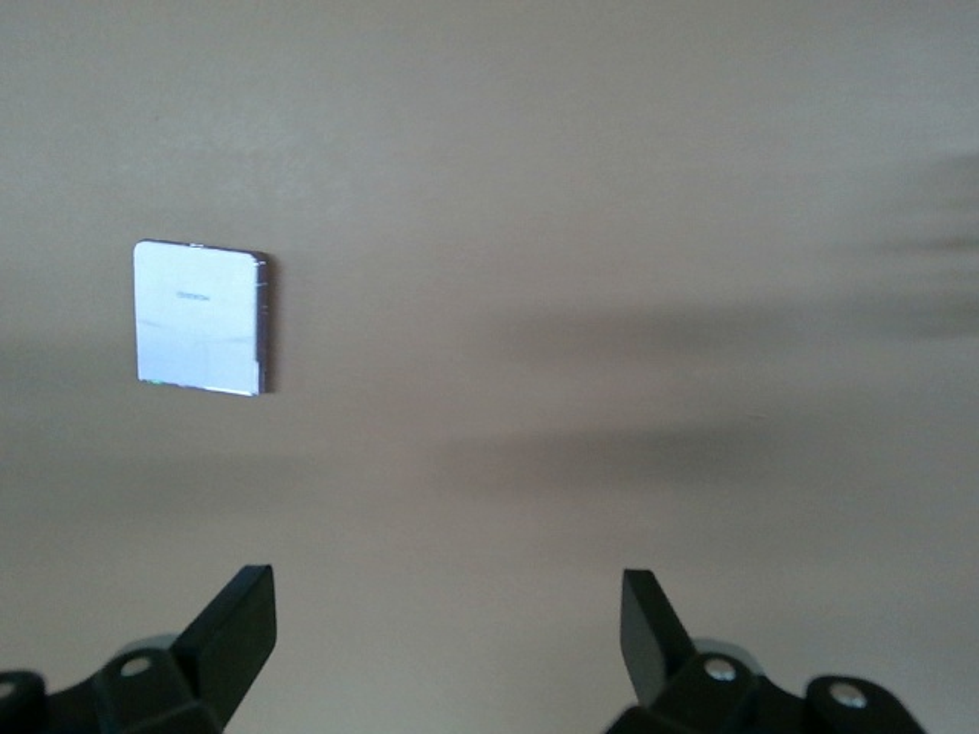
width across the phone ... 7.7 cm
